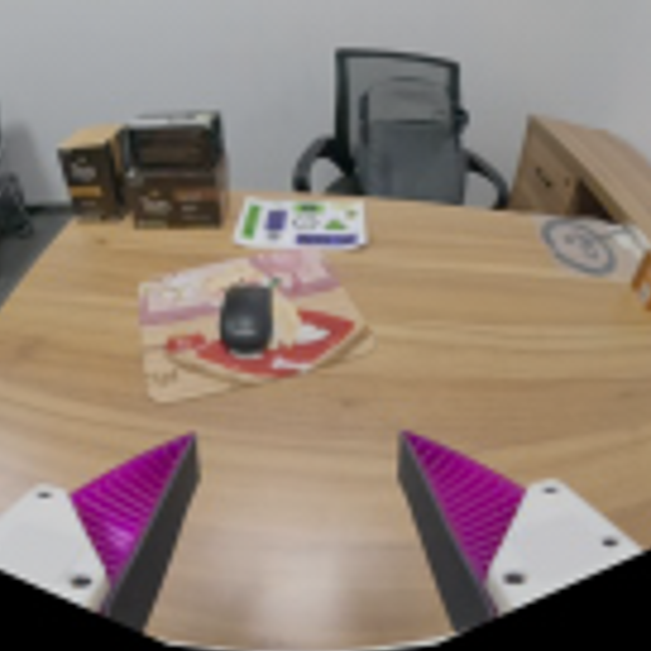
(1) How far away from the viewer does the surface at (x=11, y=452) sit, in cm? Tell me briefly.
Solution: The surface at (x=11, y=452) lies at roughly 34 centimeters from the camera.
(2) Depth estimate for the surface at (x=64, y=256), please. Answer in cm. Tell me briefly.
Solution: The camera sees the surface at (x=64, y=256) at a depth of 56 centimeters.
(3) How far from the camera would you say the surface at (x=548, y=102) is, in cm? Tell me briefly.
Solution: The surface at (x=548, y=102) has a depth from the camera of 147 centimeters.
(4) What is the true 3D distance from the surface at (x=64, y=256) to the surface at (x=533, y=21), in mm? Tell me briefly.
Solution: Between the surface at (x=64, y=256) and the surface at (x=533, y=21), the distance is 1837 millimeters.
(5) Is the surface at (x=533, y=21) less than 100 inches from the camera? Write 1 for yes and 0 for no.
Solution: 1
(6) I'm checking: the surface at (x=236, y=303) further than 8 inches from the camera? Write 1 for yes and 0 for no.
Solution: 1
